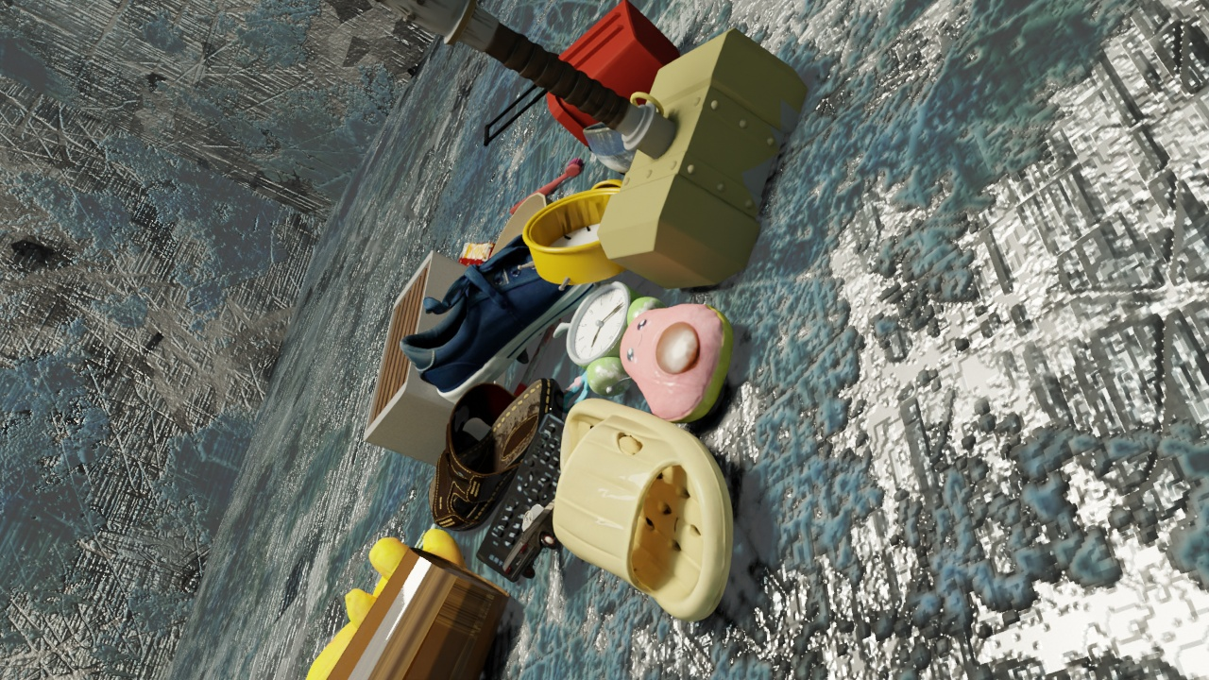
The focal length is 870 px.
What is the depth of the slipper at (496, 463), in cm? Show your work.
Edge pixels: (545, 378), (439, 526)
Actual size across the line of sight ≈ 18.4 cm
Size in pixels = √((545 - 439)² + (526 - 378)²) = 182 px
Distance from the camera = focal length · actual size / size in pixels = 870 · 18.4 / 182 = 88.0 cm
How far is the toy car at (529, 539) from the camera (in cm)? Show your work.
Edge pixels: (555, 500), (523, 576)
Actual size across the line of sight ≈ 6.7 cm
Size in pixels = √((555 - 523)² + (576 - 500)²) = 82 px
Distance from the camera = focal length · actual size / size in pixels = 870 · 6.7 / 82 = 71.1 cm
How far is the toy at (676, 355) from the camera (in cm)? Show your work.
Edge pixels: (678, 304), (677, 422)
Actual size across the line of sight ≈ 8.8 cm
Size in pixels = √((678 - 677)² + (422 - 304)²) = 118 px
Distance from the camera = focal length · actual size / size in pixels = 870 · 8.8 / 118 = 64.9 cm
